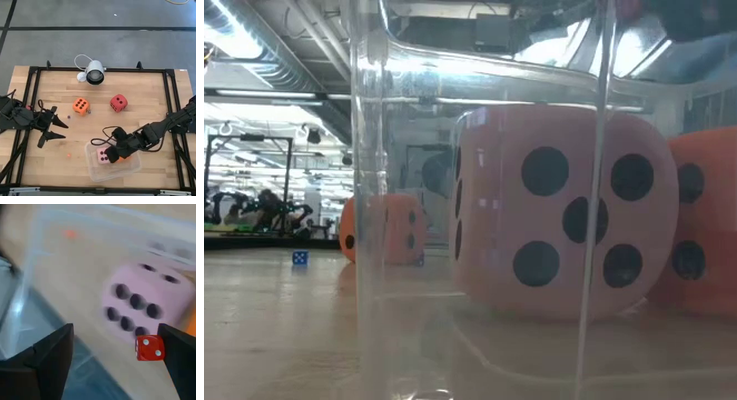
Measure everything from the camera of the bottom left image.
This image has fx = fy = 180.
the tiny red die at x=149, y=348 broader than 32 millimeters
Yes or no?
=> no
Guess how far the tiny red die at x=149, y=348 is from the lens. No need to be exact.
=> roughly 10 centimeters
